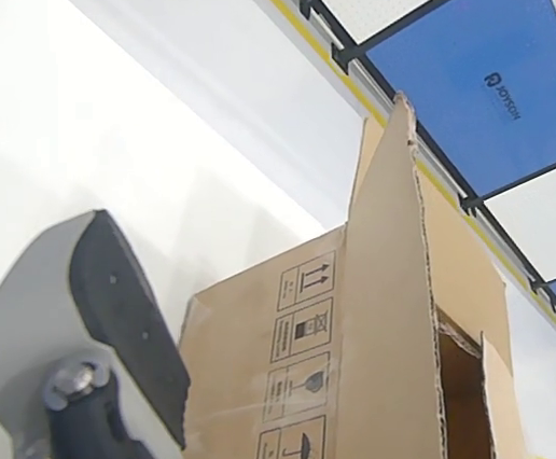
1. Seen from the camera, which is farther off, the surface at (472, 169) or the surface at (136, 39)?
the surface at (472, 169)
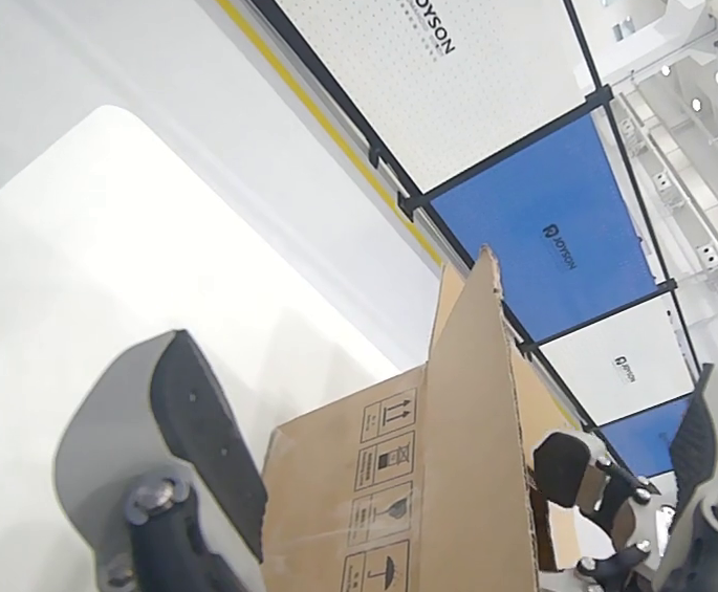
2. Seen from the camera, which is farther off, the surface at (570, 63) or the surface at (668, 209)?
the surface at (668, 209)
